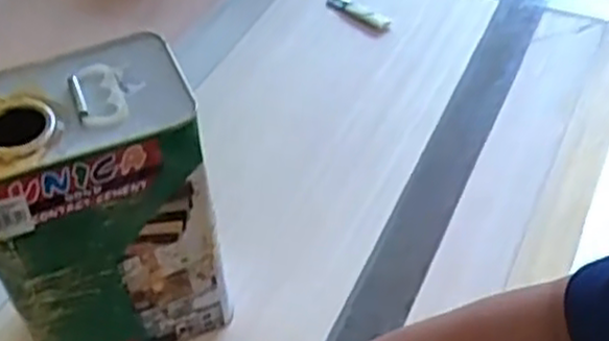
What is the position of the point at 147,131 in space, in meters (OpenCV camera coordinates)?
(-0.097, -0.024, 0.480)

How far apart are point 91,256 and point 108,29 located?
2.368 ft

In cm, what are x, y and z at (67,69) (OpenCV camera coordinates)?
(-16.5, -7.1, 53.6)

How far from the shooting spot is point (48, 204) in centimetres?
48.7

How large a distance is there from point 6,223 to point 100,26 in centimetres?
75.7

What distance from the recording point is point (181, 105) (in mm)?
498

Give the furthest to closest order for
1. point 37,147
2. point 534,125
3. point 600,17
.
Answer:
point 600,17 > point 534,125 > point 37,147

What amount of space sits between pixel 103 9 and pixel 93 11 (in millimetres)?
23

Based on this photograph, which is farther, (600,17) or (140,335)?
(600,17)

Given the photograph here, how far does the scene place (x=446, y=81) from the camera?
849 mm

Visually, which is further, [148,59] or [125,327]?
[125,327]

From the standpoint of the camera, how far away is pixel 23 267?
1.675 ft

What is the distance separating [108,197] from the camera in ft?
1.660

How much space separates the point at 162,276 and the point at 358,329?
16.6 cm

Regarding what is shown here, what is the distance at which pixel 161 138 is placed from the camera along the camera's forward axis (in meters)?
0.486

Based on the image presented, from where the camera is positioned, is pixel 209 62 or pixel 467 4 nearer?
pixel 467 4

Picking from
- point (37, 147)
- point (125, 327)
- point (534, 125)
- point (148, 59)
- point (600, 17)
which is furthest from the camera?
point (600, 17)

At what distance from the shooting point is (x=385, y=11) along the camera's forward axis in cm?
95.6

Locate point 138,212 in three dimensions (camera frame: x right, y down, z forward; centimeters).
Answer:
(-11.4, 2.9, 52.8)

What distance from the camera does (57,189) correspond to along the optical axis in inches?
18.96

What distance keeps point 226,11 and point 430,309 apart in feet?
2.038

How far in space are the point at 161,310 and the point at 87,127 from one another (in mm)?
172

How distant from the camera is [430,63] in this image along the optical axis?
86.7cm
